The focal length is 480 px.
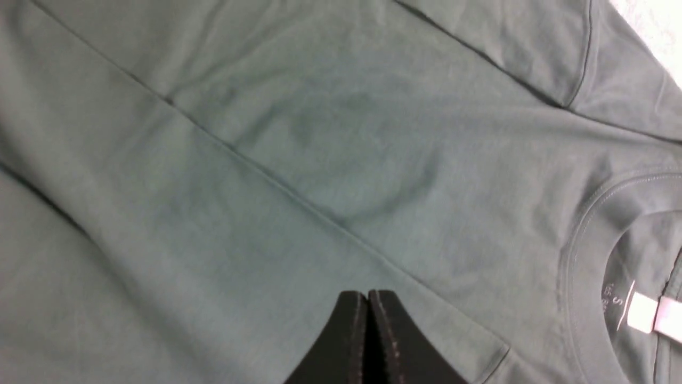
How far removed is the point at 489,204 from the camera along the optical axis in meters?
0.30

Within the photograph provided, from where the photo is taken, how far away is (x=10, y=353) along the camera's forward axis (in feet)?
0.83

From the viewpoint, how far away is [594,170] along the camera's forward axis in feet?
1.01

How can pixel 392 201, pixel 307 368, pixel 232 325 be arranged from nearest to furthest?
pixel 307 368
pixel 232 325
pixel 392 201

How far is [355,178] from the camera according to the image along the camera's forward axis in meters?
0.29

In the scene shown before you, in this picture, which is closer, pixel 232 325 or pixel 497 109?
pixel 232 325

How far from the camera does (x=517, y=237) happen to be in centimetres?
29.6

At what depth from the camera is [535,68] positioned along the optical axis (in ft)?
1.04

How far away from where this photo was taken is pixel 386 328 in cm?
9.4

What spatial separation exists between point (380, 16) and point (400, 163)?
0.319 ft

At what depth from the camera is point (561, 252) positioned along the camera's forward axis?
0.30 meters

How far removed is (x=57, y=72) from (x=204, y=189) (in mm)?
111

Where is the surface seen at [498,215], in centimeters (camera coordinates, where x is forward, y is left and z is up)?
(29.7, -9.1, -0.9)

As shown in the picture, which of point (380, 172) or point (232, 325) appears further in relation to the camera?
point (380, 172)

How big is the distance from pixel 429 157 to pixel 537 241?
84mm

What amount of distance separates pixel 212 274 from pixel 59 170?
0.344ft

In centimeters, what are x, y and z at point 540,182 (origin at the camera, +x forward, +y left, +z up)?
(30.3, -11.8, 1.1)

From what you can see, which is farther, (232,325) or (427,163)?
(427,163)

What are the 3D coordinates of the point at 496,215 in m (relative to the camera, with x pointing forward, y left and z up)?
(0.297, -0.089, -0.009)

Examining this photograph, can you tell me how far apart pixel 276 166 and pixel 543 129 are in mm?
170

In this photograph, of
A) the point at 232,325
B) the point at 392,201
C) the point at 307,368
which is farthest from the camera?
the point at 392,201

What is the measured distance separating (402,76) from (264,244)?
0.14 m

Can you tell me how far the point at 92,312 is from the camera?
0.26m
